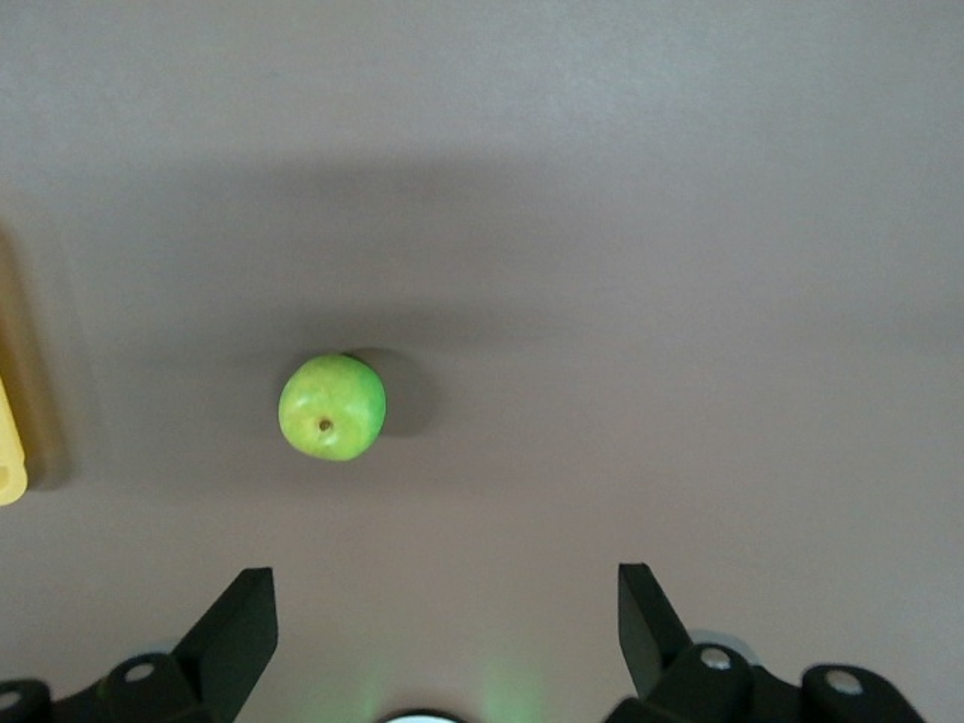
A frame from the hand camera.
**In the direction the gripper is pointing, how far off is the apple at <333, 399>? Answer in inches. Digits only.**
10.5

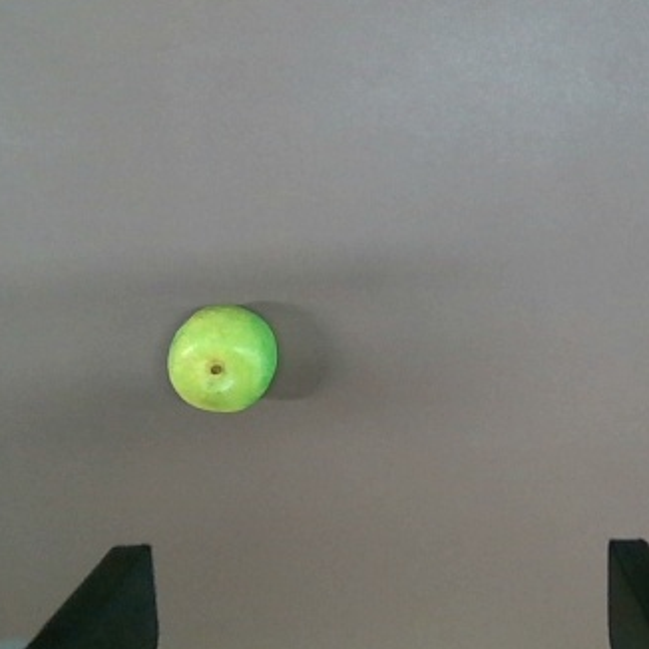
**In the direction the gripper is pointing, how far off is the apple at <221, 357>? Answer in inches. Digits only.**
15.9

